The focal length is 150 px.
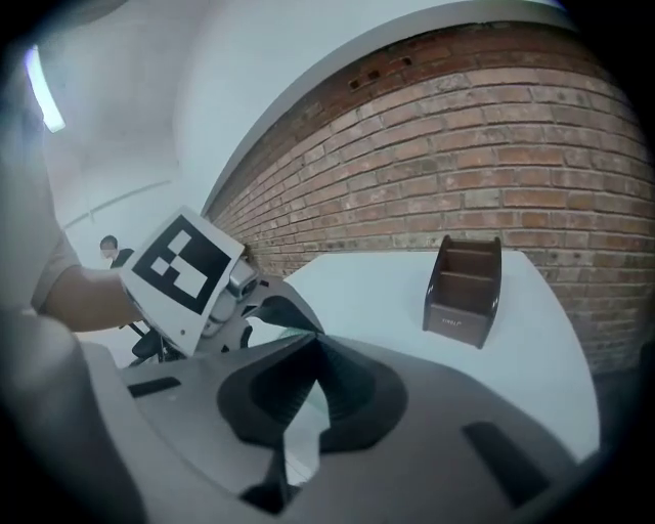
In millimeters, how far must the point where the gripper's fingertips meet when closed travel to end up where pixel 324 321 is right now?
239

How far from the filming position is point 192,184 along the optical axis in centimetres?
136.3

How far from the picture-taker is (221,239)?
114 millimetres

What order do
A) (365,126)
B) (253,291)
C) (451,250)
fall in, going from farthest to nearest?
(365,126) → (451,250) → (253,291)

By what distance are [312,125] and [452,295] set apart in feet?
2.359

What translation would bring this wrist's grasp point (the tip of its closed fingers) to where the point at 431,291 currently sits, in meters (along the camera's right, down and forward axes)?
(0.172, -0.009, 0.095)

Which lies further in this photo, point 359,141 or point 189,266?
point 359,141

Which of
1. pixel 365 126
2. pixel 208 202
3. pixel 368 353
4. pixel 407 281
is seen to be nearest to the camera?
pixel 368 353

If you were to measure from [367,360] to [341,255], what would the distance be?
2.078ft

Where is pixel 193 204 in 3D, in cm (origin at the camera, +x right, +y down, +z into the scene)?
(-166.7, -75.4, 162.4)

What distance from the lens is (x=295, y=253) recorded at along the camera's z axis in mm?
935

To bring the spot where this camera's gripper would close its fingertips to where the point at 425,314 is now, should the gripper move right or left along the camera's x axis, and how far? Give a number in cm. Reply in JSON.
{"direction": "right", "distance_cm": 17.2}

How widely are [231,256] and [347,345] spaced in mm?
111

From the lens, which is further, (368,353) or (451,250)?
(451,250)

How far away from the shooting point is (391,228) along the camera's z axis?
51.9cm

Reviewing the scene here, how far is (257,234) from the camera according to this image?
1140 millimetres

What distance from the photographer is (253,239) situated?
1.221 meters

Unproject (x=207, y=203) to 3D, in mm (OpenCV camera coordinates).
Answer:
(-1171, -602, 1328)

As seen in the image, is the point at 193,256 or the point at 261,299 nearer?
the point at 193,256

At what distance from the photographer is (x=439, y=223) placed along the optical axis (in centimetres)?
41.0

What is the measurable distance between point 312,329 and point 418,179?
50.0 centimetres

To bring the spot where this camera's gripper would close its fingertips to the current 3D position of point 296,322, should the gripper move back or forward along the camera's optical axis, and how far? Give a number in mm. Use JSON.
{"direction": "forward", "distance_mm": 88}

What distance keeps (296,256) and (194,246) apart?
2.792ft

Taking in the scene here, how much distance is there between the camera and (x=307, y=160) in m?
0.599

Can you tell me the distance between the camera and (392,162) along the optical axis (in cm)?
41.8

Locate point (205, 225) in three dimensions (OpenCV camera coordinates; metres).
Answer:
(-0.091, -0.028, 0.104)

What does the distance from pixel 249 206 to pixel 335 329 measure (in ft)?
3.536
